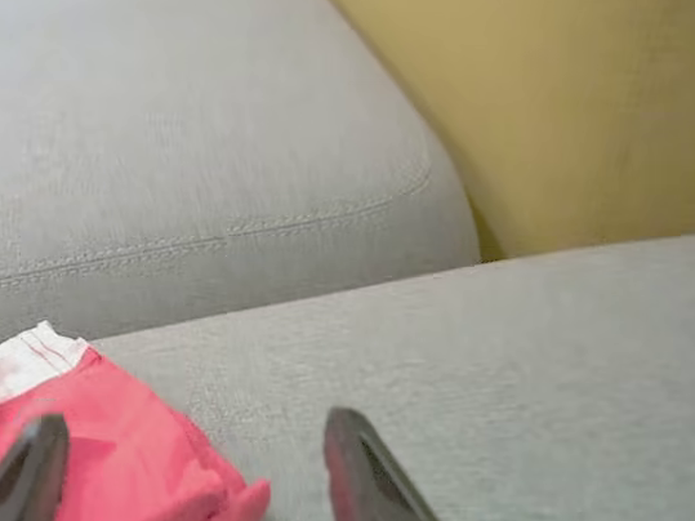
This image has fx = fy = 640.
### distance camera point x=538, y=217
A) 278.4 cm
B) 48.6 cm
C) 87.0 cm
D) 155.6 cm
B

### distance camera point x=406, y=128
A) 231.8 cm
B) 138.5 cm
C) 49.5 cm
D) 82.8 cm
C

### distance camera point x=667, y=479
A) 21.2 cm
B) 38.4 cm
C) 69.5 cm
A

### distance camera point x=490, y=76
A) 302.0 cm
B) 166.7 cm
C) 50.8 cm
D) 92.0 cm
C

